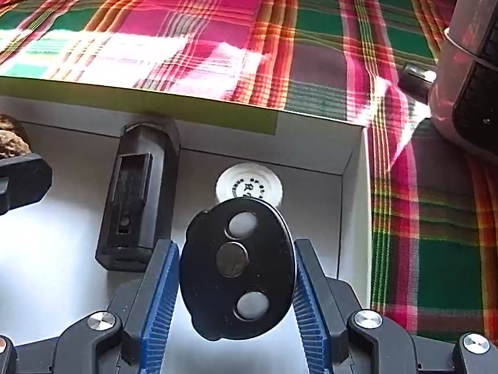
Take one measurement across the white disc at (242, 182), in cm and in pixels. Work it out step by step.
Actual span ≈ 2.6 cm
Edges: (216, 180), (282, 186)
Span in pixels = √((282 − 216)² + (186 − 180)²) = 66 px
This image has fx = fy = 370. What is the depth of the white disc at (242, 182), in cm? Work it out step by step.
Depth = focal length × actual span / span in pixels = 370 × 2.6 / 66 = 14.6 cm
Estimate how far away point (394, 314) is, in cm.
13.0
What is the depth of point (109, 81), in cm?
21.5
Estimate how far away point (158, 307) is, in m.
0.086
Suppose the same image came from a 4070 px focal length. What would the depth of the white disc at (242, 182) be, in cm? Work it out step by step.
Depth = focal length × actual span / span in pixels = 4070 × 2.6 / 66 = 160.3 cm
